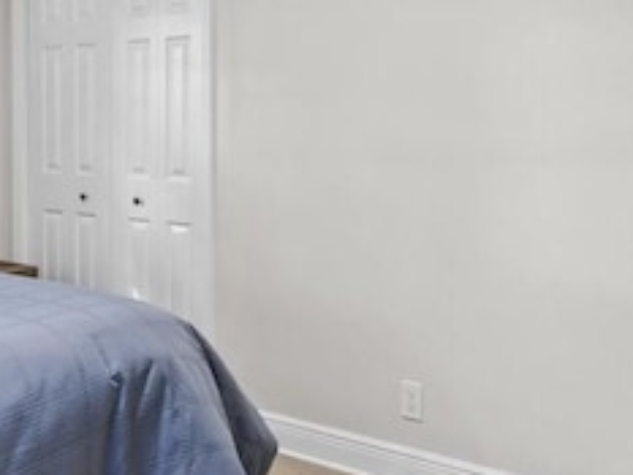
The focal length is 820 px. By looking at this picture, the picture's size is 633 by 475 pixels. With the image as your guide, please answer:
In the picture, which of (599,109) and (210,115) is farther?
(210,115)

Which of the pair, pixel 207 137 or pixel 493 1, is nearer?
pixel 493 1

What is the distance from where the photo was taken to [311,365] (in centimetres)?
311

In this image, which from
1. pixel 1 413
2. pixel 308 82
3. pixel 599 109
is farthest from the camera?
pixel 308 82

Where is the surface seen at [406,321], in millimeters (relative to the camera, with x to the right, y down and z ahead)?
(314, 273, 2837)

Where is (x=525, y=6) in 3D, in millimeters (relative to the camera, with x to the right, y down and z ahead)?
(654, -721, 2428)

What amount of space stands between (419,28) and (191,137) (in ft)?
3.75

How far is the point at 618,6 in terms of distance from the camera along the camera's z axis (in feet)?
7.42

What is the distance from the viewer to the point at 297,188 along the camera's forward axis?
10.0 feet

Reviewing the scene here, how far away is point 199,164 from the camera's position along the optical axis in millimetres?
3337

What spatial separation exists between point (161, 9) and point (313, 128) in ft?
3.16

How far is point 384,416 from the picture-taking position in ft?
9.63

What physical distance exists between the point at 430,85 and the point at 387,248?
59 centimetres

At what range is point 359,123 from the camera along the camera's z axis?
2.85m

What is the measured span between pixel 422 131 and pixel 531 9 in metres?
0.55

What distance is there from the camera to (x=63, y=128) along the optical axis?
3.88 meters

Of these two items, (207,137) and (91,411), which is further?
(207,137)

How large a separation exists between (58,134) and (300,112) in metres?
1.47

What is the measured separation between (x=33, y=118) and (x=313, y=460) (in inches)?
83.7

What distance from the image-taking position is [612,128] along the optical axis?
2.33m

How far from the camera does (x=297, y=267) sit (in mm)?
3097

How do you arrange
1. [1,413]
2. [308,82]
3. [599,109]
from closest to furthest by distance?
[1,413]
[599,109]
[308,82]

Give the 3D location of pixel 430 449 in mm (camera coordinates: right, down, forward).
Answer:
(390, 690, 2831)
